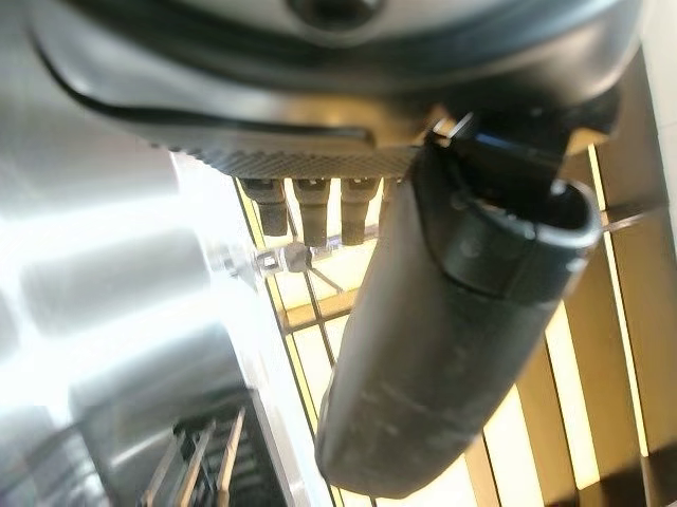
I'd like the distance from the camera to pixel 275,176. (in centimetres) about 8.7 cm
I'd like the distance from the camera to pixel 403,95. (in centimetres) about 4.7 cm
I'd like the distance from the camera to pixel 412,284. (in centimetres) about 5.6 cm
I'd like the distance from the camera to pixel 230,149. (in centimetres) about 6.5 cm
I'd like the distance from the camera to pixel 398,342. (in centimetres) about 6.1 cm
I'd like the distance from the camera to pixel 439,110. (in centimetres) about 5.0 cm
